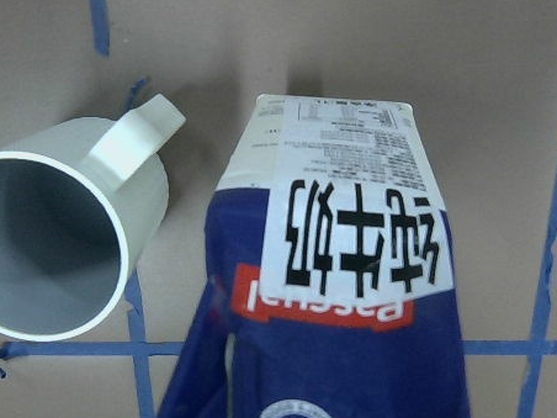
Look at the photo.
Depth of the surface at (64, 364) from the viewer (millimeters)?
About 357 mm.
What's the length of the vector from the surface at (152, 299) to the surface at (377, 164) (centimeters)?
About 20 cm.
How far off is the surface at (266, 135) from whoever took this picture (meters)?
About 0.21 m.
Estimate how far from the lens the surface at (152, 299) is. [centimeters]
About 34 cm.
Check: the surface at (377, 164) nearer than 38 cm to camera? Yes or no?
Yes.
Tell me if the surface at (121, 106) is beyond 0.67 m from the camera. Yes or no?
No.
